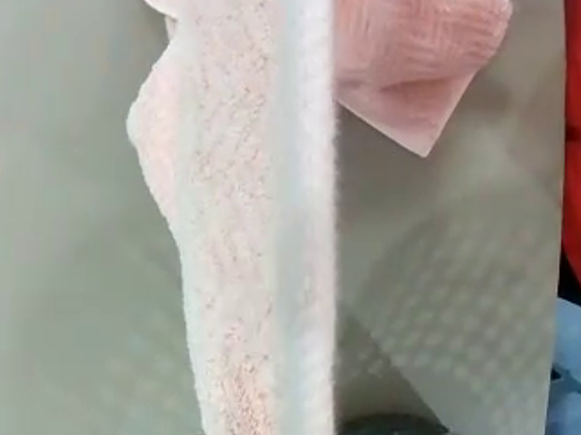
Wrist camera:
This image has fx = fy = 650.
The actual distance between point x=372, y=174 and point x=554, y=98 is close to 17 cm.
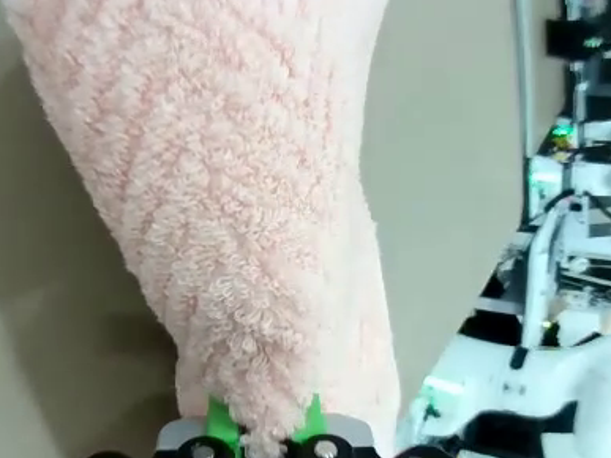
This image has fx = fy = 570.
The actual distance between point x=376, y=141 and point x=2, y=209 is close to 29 cm.
